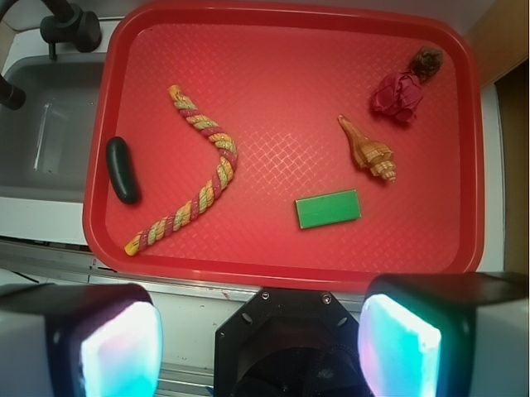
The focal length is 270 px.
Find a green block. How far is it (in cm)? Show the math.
Location: (327, 208)
Endpoints: (297, 215), (358, 203)
Apparent size = sqrt((358 - 297)^2 + (215 - 203)^2) = 62 px
Actual size: about 6.2 cm
Depth = focal length * actual size / apparent size = 270 * 6.2 / 62 = 27.0 cm
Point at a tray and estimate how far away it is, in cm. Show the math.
Location: (272, 74)
Endpoints: (94, 131), (481, 161)
Apparent size = sqrt((481 - 94)^2 + (161 - 131)^2) = 388 px
Actual size: about 40.8 cm
Depth = focal length * actual size / apparent size = 270 * 40.8 / 388 = 28.4 cm
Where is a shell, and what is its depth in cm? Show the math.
Location: (370, 152)
Endpoints: (356, 164), (372, 141)
Apparent size = sqrt((372 - 356)^2 + (164 - 141)^2) = 28 px
Actual size: about 2.7 cm
Depth = focal length * actual size / apparent size = 270 * 2.7 / 28 = 26.0 cm
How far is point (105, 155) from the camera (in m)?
0.282
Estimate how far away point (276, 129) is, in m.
0.288
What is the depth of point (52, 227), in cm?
28.8
